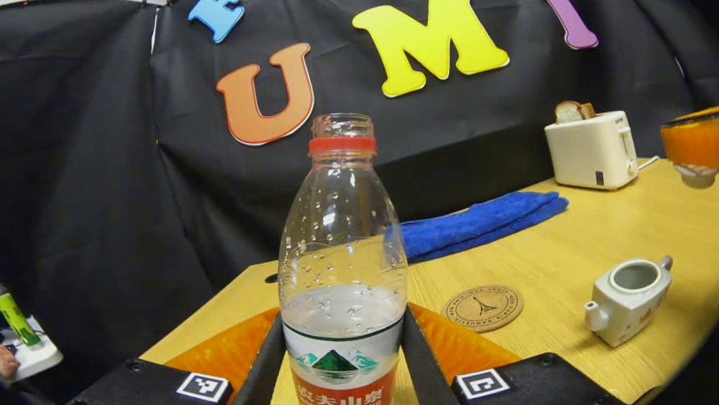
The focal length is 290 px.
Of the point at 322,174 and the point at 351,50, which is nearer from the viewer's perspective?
the point at 322,174

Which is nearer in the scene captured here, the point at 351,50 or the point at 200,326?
the point at 200,326

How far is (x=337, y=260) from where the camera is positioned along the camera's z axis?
97mm

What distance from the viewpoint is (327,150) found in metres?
0.102

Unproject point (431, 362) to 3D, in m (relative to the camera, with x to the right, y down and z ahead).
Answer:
(0.026, 0.064, 0.083)

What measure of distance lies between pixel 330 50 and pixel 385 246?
0.662 metres

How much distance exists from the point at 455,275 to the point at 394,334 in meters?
0.255

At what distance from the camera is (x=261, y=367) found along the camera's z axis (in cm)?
8.1

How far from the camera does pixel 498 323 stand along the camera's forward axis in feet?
0.648

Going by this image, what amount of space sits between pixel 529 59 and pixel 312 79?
536mm

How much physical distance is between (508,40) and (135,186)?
1.031m

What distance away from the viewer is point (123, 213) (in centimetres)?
52.7

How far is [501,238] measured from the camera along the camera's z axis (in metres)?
0.386

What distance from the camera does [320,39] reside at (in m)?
0.597

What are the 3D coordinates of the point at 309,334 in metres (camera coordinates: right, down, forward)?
(-0.018, 0.056, 0.095)

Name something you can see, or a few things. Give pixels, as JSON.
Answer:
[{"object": "green bottle", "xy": [10, 308]}, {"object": "teapot lid", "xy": [695, 175]}, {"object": "white teapot", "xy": [625, 299]}, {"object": "round coaster", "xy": [483, 306]}, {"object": "water bottle", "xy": [343, 285]}]

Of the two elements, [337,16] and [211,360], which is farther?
[337,16]

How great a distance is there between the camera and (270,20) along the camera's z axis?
622 millimetres
